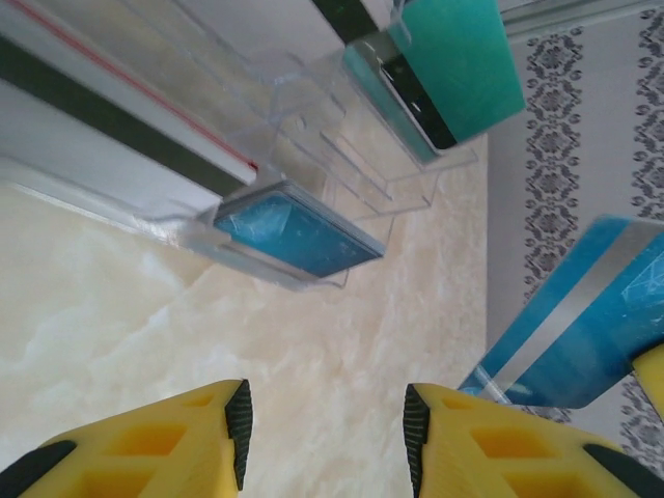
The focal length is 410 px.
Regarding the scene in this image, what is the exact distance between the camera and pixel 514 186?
635 millimetres

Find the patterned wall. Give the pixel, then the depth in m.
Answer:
(581, 126), 0.575 m

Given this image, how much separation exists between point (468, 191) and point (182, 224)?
0.43 m

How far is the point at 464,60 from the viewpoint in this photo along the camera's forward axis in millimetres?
161

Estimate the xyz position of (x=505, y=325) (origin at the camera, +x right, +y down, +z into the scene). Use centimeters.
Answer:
(29.5, 11.9, 66.3)

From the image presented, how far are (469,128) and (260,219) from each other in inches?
4.29

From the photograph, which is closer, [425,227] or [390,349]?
[390,349]

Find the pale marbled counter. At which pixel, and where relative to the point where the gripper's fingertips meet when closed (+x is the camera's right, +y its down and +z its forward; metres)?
(156,311), offset (-0.073, -0.009, 0.079)

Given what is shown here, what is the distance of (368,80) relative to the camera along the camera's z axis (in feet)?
0.53

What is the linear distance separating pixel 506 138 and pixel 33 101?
0.66 meters

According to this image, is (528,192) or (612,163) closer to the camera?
(612,163)

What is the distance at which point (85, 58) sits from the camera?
3.85 inches

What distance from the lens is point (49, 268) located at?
0.458 feet

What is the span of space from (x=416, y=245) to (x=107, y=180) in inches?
11.79

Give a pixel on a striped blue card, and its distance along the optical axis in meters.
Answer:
[581, 322], 0.113 meters

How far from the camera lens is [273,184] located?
0.505 feet

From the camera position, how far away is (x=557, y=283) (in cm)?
10.4

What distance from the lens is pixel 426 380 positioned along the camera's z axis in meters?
0.42

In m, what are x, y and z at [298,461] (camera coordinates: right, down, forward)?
(-0.017, 0.131, 0.254)

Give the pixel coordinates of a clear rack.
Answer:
(398, 192)

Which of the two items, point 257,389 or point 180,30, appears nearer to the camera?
point 180,30
